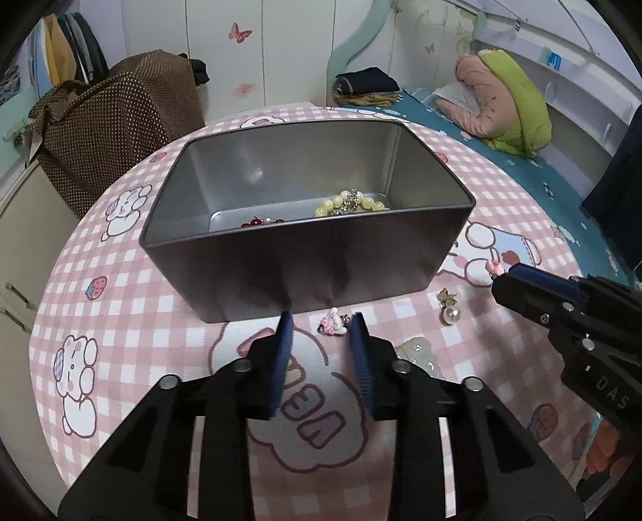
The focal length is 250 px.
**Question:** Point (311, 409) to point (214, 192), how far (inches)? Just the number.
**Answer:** 6.1

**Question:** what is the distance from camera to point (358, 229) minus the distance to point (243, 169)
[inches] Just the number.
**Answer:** -2.7

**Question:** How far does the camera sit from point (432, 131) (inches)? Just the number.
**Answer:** 11.8

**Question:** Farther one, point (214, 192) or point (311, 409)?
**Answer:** point (214, 192)

